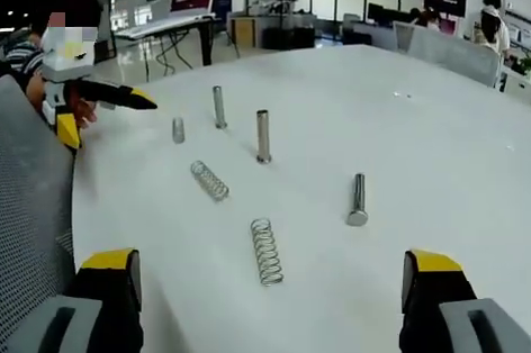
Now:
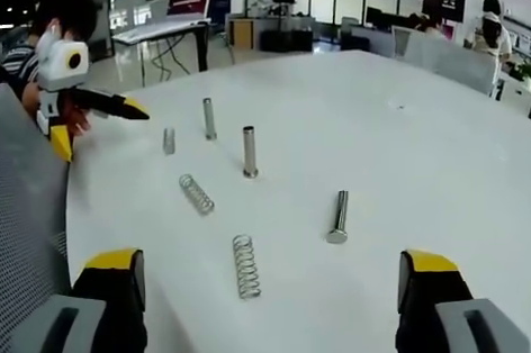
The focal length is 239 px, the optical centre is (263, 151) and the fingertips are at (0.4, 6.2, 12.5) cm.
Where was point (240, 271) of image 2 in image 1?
[260, 256]
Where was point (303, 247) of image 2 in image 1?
[322, 230]
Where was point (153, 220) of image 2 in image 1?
[164, 208]
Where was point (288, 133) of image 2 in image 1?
[299, 120]
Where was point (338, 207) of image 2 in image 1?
[356, 189]
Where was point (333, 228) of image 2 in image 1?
[353, 209]
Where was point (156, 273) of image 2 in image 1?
[157, 269]
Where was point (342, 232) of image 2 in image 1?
[363, 212]
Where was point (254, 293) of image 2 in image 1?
[277, 279]
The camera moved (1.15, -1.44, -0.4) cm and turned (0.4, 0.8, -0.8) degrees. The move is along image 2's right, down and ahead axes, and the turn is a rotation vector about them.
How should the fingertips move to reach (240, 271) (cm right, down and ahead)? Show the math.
Match in image 1: (260, 256)
Lens distortion: too large to triangulate
Depth ≈ 16.8 cm
Right of the camera ≈ -1.8 cm
Down from the camera ≈ 9.3 cm
Offset = (right, down, depth) - fingertips = (-1.8, 9.3, 16.8) - (0.4, 6.2, 12.5) = (-2.2, 3.1, 4.3) cm
Would the fingertips close on that exact spot? no
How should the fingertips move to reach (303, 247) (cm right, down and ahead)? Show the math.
Match in image 1: (322, 230)
Lens distortion: too large to triangulate
Depth ≈ 18.6 cm
Right of the camera ≈ 3.3 cm
Down from the camera ≈ 8.0 cm
Offset = (right, down, depth) - fingertips = (3.3, 8.0, 18.6) - (0.4, 6.2, 12.5) = (2.9, 1.8, 6.1) cm
Would the fingertips close on that exact spot? no
